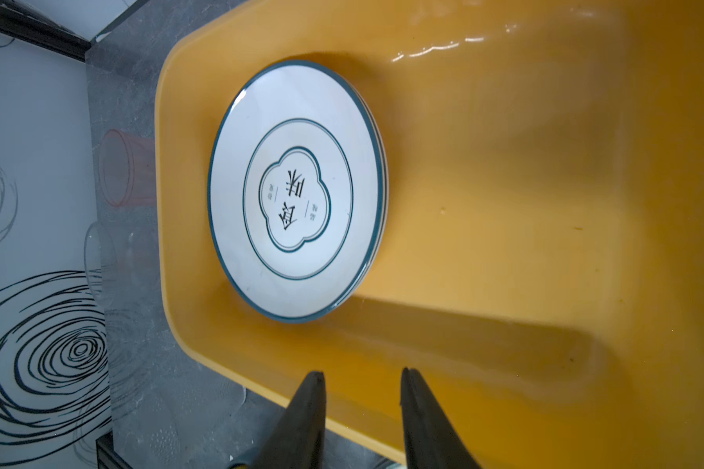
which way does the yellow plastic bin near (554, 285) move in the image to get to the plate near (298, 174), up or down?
up

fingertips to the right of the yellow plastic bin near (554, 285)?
no

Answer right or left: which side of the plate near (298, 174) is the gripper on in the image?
right

